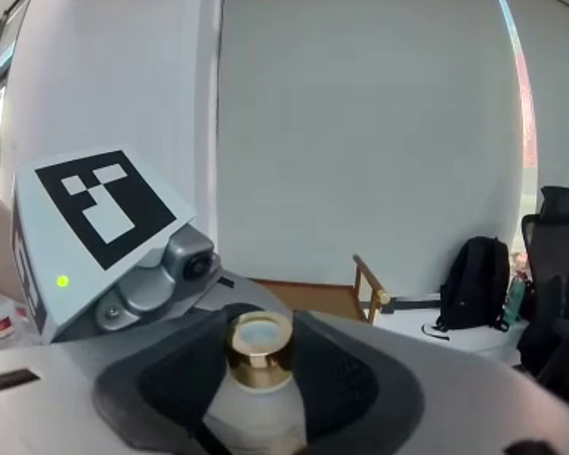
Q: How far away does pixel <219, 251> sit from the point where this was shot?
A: Around 117.8 centimetres.
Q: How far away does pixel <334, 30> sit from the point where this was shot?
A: Around 88.5 centimetres.
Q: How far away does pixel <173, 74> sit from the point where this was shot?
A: Around 85.3 centimetres.
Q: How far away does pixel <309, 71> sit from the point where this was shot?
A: Around 94.7 centimetres.
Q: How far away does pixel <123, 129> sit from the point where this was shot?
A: Around 93.2 centimetres.
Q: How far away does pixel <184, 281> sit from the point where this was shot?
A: Around 11.5 centimetres.
